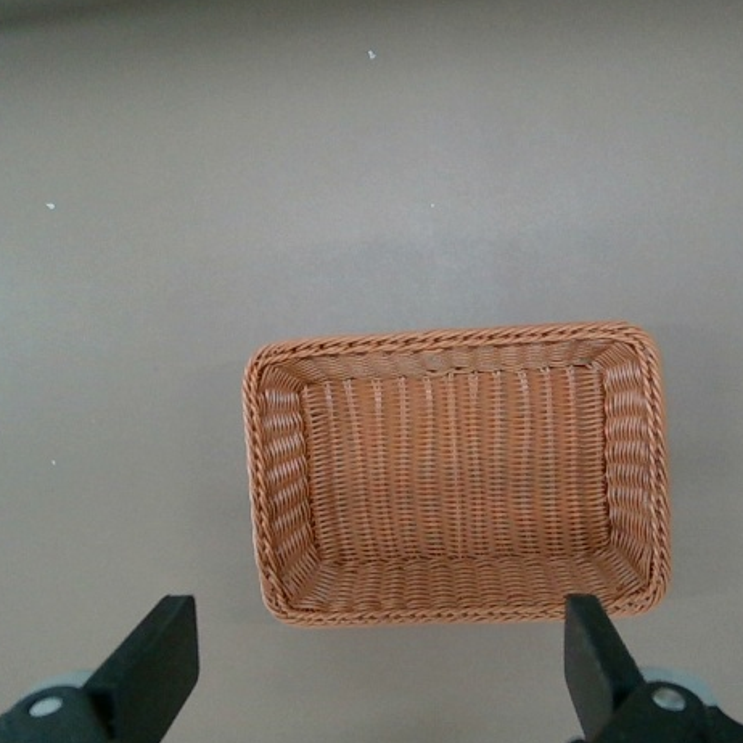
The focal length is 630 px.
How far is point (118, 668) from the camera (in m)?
0.116
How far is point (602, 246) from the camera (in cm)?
56.3
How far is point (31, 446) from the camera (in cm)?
60.5
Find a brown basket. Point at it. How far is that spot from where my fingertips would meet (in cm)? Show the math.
Where the fingertips would meet: at (382, 609), depth ≈ 16.4 cm
Brown basket: at (451, 475), depth ≈ 57.7 cm
Forward = object depth − fingertip depth = 57.7 − 16.4 = 41.3 cm
Right of the fingertips ≈ 3.8 cm
Down from the fingertips ≈ 3.2 cm
Total distance = √(forward² + right² + down²) = √(41.3² + 3.8² + 3.2²) = 41.6 cm
